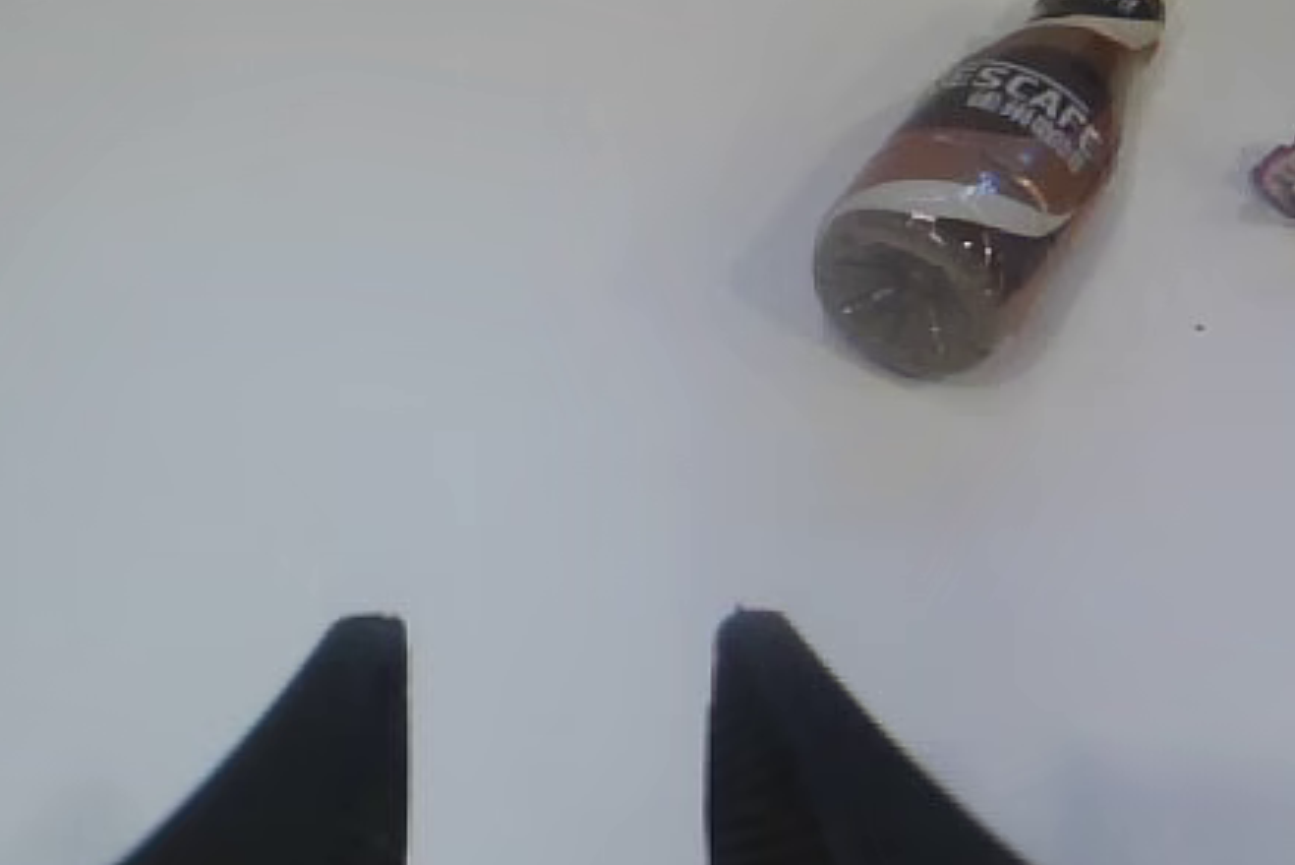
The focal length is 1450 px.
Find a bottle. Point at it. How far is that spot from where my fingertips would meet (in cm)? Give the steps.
Where the fingertips would meet: pixel (558, 717), depth ≈ 12.0 cm
Bottle: pixel (951, 228), depth ≈ 36.5 cm
Forward = object depth − fingertip depth = 36.5 − 12.0 = 24.5 cm
Right of the fingertips ≈ 10.3 cm
Down from the fingertips ≈ -5.8 cm
Total distance = √(forward² + right² + down²) = √(24.5² + 10.3² + (-5.8)²) = 27.2 cm
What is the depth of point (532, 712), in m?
0.353
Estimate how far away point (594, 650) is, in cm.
36.3
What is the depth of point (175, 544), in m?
0.385
